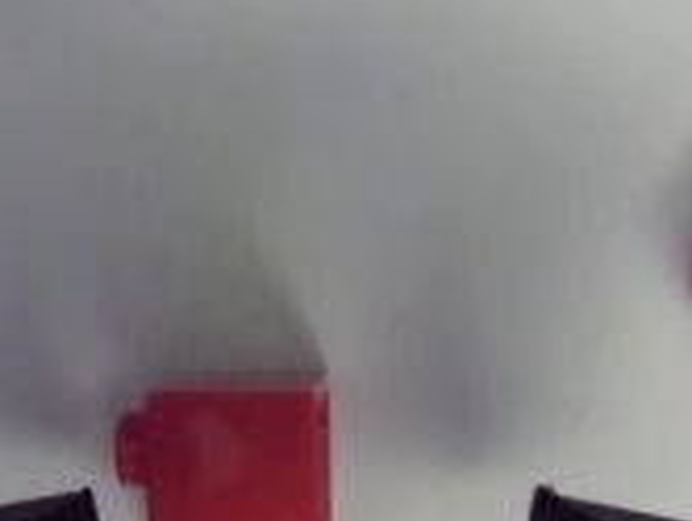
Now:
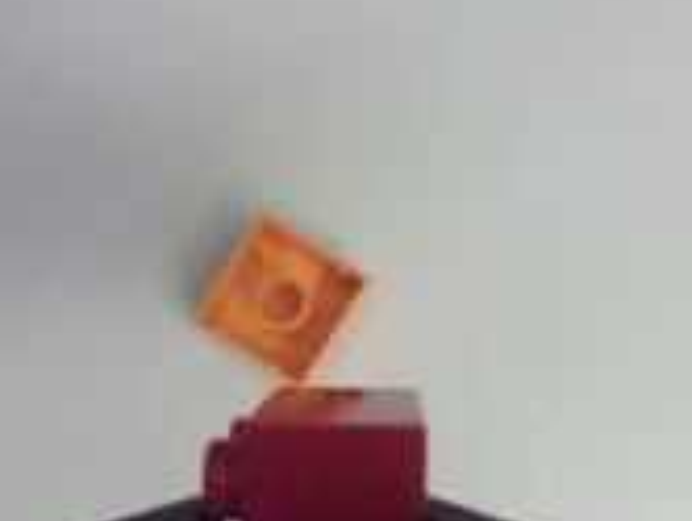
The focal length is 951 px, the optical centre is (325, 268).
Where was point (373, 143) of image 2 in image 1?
out of view
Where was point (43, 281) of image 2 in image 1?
[431, 165]
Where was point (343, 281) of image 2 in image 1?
out of view
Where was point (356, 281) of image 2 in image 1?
out of view
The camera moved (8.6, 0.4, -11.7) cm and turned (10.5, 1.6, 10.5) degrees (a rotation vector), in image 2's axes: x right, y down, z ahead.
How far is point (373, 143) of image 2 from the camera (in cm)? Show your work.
Match in image 1: out of view, so can't triangulate
Estimated depth ≈ 25.3 cm
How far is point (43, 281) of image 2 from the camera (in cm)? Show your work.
Match in image 1: (431, 165)
Lens distortion: too large to triangulate
Estimated depth ≈ 24.9 cm
